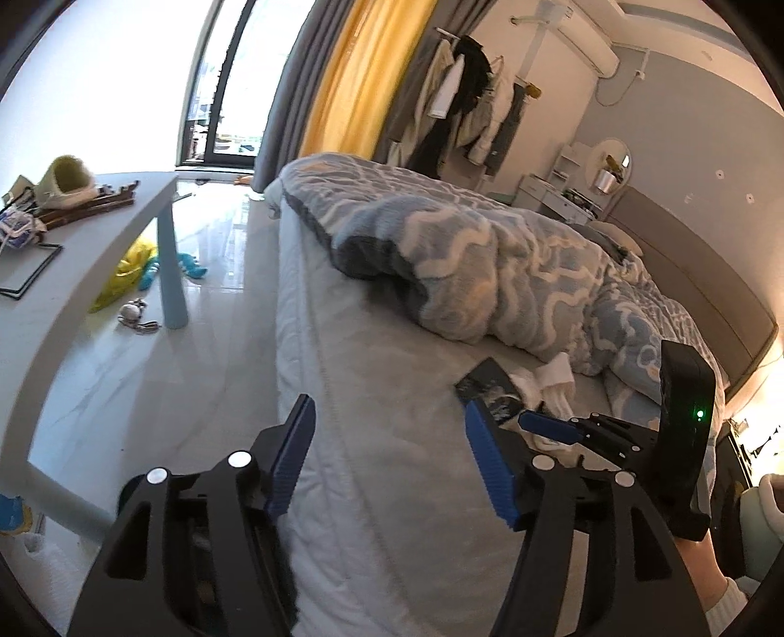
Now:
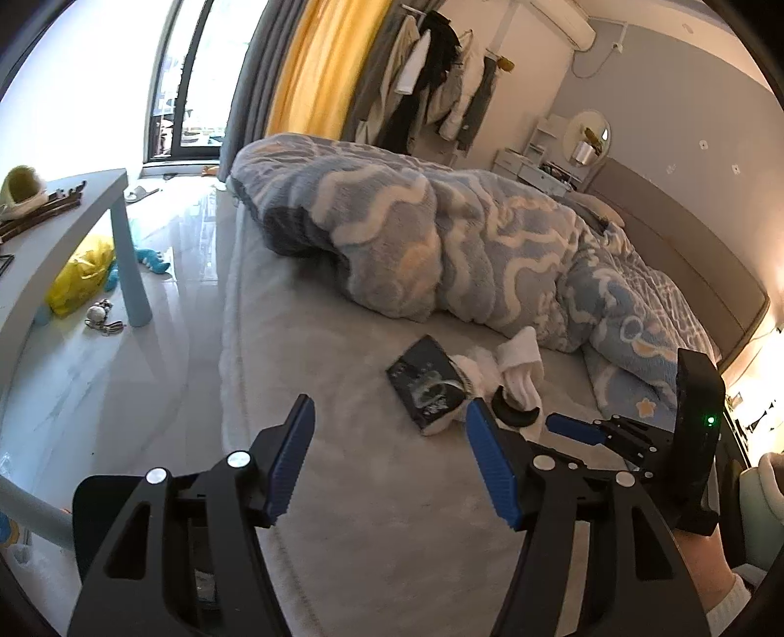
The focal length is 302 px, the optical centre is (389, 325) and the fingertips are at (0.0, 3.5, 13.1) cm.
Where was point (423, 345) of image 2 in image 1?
[486, 365]
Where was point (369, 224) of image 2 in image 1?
[448, 261]
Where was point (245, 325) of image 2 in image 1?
[324, 340]
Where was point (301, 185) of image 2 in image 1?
[388, 220]
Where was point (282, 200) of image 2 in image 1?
[368, 230]
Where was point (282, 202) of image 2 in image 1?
[368, 232]
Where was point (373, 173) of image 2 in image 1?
[450, 216]
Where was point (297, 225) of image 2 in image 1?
[382, 255]
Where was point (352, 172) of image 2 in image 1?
[433, 213]
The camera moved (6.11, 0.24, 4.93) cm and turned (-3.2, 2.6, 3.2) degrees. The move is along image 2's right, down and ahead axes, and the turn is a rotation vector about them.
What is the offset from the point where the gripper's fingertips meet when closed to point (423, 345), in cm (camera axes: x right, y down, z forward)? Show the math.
In image 1: (486, 365)
Lens distortion: too large to triangulate
Depth: about 25.8 cm
Right of the camera = (x - centre x) * depth / focal length = (423 - 389) * 25.8 / 302 = 2.9 cm
Down from the camera = (y - centre y) * depth / focal length = (345 - 325) * 25.8 / 302 = 1.7 cm
From the fingertips = (right, down, depth) - fingertips = (2.9, 1.7, 25.8) - (0.0, 3.5, 13.1) = (2.9, -1.8, 12.7) cm
Is that point where the fingertips would close? no
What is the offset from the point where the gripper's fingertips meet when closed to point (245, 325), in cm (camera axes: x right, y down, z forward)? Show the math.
In image 1: (324, 340)
Lens distortion: too large to triangulate
Depth: about 28.9 cm
Right of the camera: about -15.0 cm
Down from the camera: about 0.0 cm
From the fingertips = (right, down, depth) - fingertips = (-15.0, 0.0, 28.9) - (0.0, 3.5, 13.1) = (-15.0, -3.5, 15.8) cm
Is that point where the fingertips would close? no
